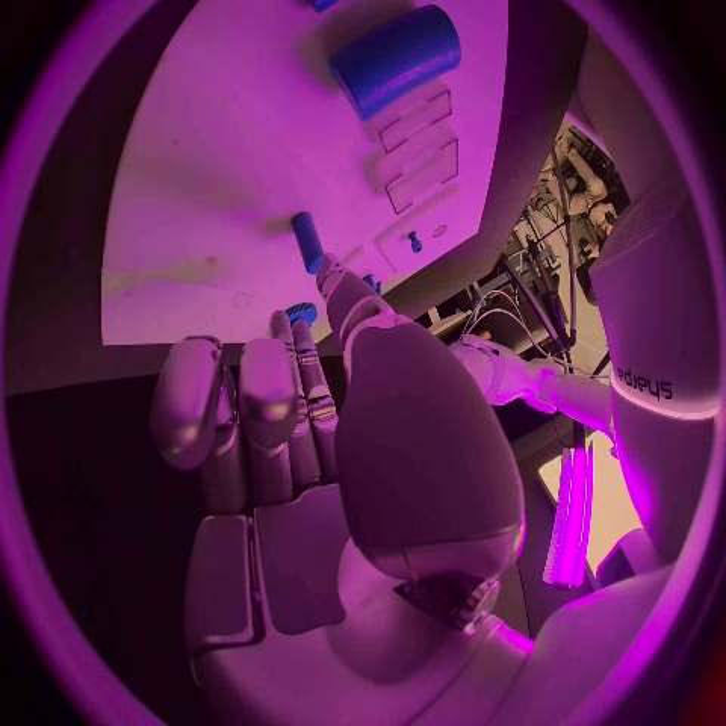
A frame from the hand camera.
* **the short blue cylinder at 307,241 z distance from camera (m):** 0.13
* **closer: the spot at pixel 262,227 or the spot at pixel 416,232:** spot at pixel 262,227
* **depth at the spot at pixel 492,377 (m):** 0.34
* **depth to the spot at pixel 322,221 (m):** 0.16
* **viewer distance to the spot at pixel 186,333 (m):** 0.19
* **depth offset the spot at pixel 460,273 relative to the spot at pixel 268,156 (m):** 0.39
